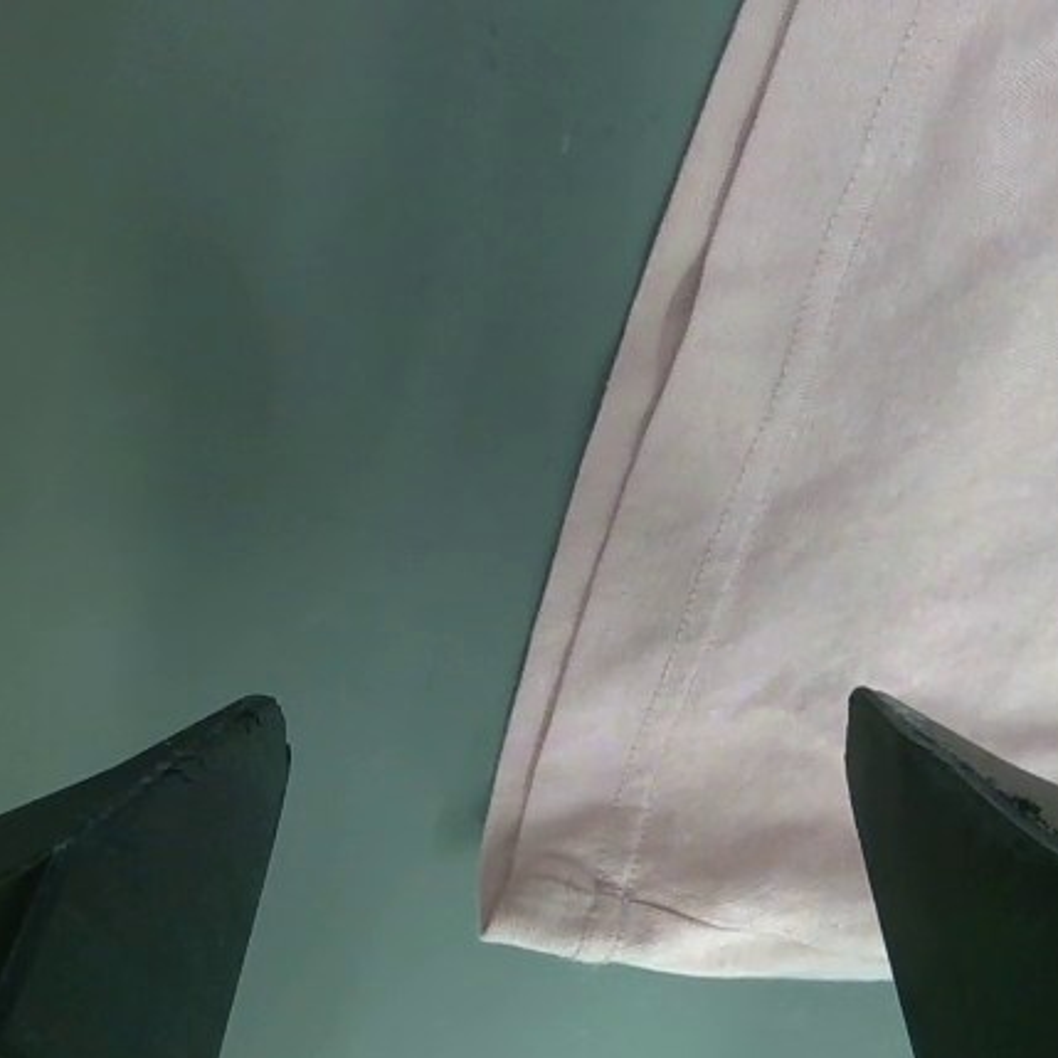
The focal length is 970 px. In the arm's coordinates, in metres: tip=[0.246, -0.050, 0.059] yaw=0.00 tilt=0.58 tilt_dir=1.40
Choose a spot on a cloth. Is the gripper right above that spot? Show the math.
Cloth: pixel (963, 432)
Spot straight below the gripper: (539, 625)
Error right in the image ~ 0.081 m
Error up in the image ~ 0.037 m
Image right, in the arm's axes = (cos(yaw), sin(yaw)) = (cos(0.00), sin(0.00)) = (1.000, 0.000)
Image up, in the arm's axes = (-sin(yaw), cos(yaw)) = (0.000, 1.000)
Move = error right * image right + error up * image up = 0.081 * (1.000, 0.000) + 0.037 * (0.000, 1.000) = (0.081, 0.037) m
New position = tip + move = (0.246, -0.050) + (0.081, 0.037) = (0.327, -0.013) m
Length of the move = sqrt(0.081**2 + 0.037**2) = 0.089 m
Lined up (within 0.02 m)? 0.089 >= 0.02, so no
